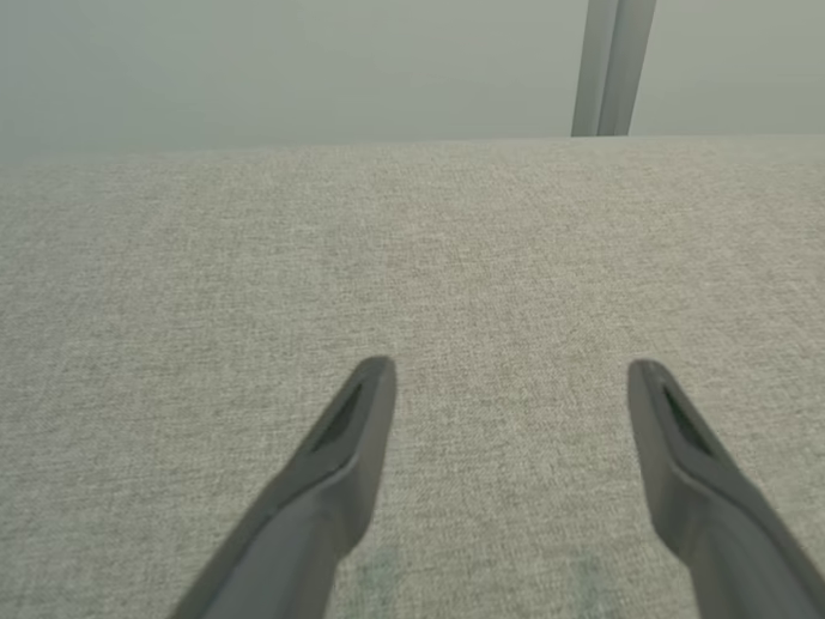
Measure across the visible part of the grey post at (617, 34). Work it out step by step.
Physical size ~ 6.9 cm
Edge pixels: (585, 30), (648, 39)
Size in pixels = sqrt((648 - 585)**2 + (39 - 30)**2) = 64 px
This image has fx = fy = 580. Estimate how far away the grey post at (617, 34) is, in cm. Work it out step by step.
Distance = focal length * physical size / size in pixels = 580 * 6.9 / 64 = 62.5 cm
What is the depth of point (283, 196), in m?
0.263
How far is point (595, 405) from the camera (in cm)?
16.9
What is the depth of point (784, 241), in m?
0.246
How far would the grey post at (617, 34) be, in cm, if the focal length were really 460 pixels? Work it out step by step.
Distance = focal length * physical size / size in pixels = 460 * 6.9 / 64 = 49.6 cm
